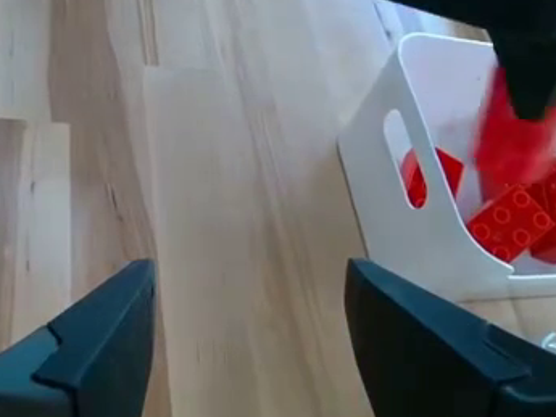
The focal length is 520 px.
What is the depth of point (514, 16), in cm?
16.7
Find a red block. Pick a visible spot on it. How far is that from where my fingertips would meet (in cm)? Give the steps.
Where the fingertips would meet: pixel (257, 280), depth ≈ 10.9 cm
Red block: pixel (510, 224), depth ≈ 33.2 cm
Forward = object depth - fingertip depth = 33.2 - 10.9 = 22.3 cm
Right of the fingertips ≈ 18.4 cm
Down from the fingertips ≈ 0.2 cm
Distance = sqrt(forward^2 + right^2 + down^2) = sqrt(22.3^2 + 18.4^2 + 0.2^2) = 28.9 cm
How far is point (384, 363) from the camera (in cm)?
8.7
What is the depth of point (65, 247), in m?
0.261
